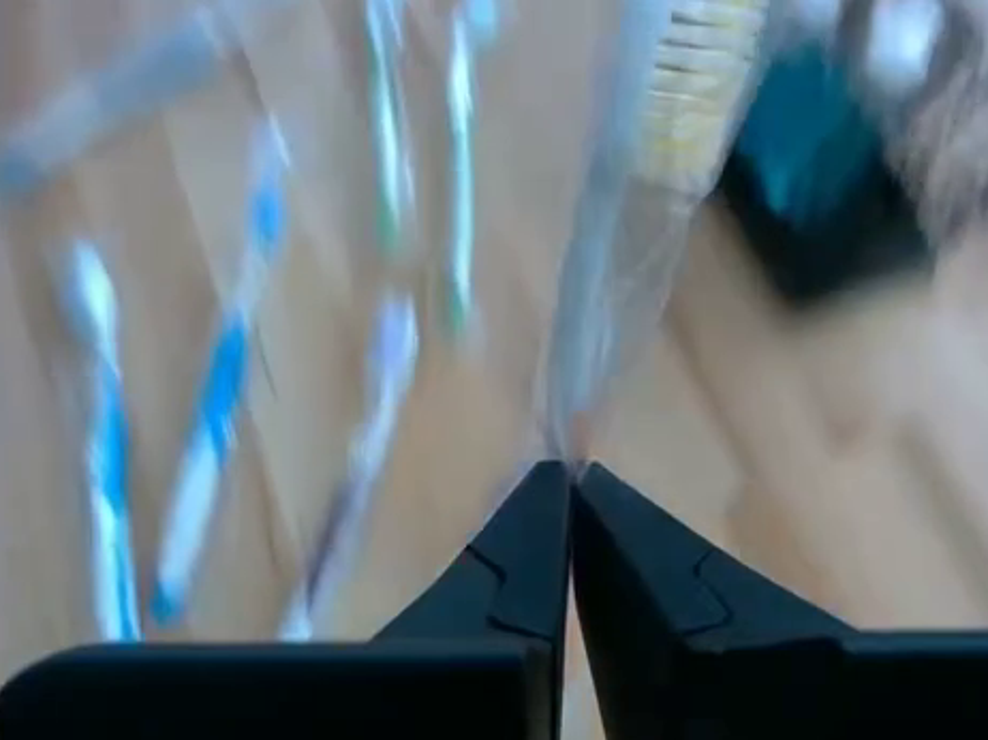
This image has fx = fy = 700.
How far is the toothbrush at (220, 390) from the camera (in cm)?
31.1
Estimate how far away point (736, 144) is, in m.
0.321
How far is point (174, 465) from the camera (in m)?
0.286
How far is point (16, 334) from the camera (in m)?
0.297
